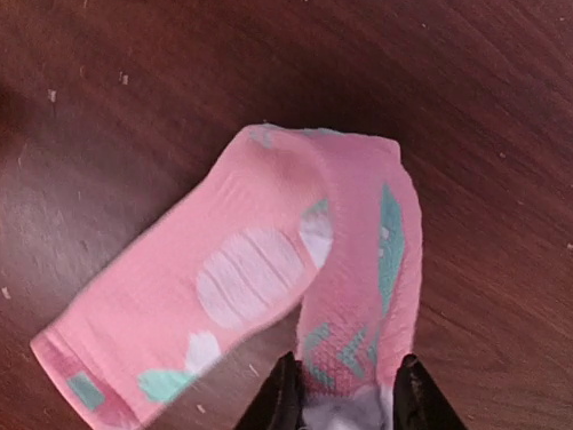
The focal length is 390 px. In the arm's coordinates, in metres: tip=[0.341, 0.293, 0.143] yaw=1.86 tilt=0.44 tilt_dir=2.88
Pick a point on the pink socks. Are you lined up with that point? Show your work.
Pink socks: pixel (256, 281)
Going straight down, the gripper lands at: (348, 372)
Offset right in the image ≈ -0.022 m
Offset up in the image ≈ -0.008 m, after correcting for the viewing angle (in raw pixels, the point is above the landing spot)
Image right, in the arm's axes = (cos(yaw), sin(yaw)) = (cos(1.86), sin(1.86)) = (-0.285, 0.958)
Image up, in the arm's axes = (-sin(yaw), cos(yaw)) = (-0.958, -0.285)
Move = offset right × image right + offset up × image up = -0.022 × (-0.285, 0.958) + (-0.008) × (-0.958, -0.285) = (0.014, -0.019) m
Goal = tip + move = (0.341, 0.293) + (0.014, -0.019) = (0.355, 0.274) m
Distance to move = √(0.014² + (-0.019)²) = 0.024 m
Lined up (within 0.02 m)? 0.024 ≥ 0.02, so no
